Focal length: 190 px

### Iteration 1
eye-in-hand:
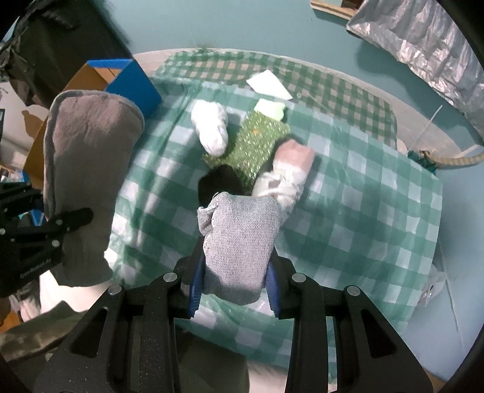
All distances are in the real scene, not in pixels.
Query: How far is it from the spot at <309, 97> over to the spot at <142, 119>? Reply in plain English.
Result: Straight line: 0.687 metres.
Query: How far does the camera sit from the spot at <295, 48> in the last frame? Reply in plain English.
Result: The depth is 0.569 metres.

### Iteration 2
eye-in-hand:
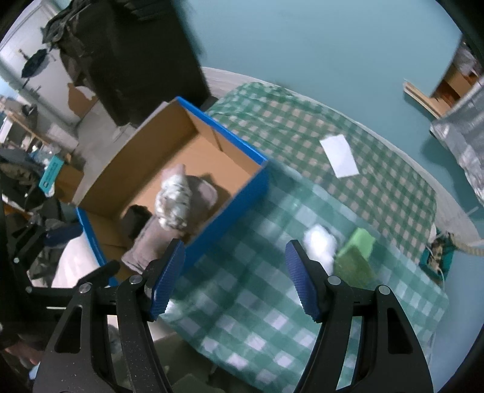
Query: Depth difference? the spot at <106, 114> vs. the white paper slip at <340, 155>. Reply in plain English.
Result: 1.026 metres farther.
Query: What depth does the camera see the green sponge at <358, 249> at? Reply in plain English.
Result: Close to 0.264 metres.
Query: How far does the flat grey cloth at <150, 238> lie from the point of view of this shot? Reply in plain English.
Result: I'd say 0.277 metres.

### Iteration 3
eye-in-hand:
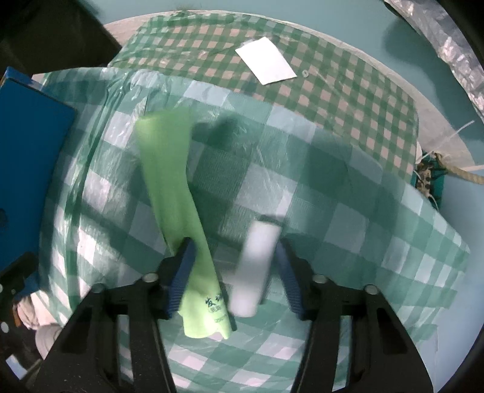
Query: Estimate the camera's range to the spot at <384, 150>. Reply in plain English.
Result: Somewhere near 0.423 metres.
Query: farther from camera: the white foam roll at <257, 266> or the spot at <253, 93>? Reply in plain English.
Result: The spot at <253, 93> is the farther one.
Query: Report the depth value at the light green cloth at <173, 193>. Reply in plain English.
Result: Estimated at 0.118 metres.
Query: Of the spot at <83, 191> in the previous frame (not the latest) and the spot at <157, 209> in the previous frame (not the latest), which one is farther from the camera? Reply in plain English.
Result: The spot at <83, 191> in the previous frame (not the latest) is farther.
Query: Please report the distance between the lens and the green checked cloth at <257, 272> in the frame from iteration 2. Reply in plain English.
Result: It's about 0.298 metres away.
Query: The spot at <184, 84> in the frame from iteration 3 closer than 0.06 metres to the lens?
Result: No.
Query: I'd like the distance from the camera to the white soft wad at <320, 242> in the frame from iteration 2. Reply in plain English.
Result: 0.256 metres, roughly.
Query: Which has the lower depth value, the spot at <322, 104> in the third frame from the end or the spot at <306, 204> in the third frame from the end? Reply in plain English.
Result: The spot at <306, 204> in the third frame from the end.
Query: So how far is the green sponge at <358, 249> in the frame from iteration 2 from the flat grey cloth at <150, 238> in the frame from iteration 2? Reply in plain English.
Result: 0.352 metres
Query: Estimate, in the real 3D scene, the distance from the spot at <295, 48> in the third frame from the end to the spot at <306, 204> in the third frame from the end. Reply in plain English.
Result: 0.728 metres or so.
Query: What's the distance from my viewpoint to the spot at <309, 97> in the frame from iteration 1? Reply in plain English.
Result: Looks like 0.634 metres.
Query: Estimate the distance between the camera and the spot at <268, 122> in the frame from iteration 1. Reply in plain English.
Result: 0.228 metres from the camera.
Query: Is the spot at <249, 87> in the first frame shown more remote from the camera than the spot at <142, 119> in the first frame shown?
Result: Yes.
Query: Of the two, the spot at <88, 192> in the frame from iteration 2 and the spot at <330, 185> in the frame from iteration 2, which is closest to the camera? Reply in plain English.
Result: The spot at <88, 192> in the frame from iteration 2.
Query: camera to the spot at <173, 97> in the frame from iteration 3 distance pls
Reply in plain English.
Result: Around 0.131 metres.
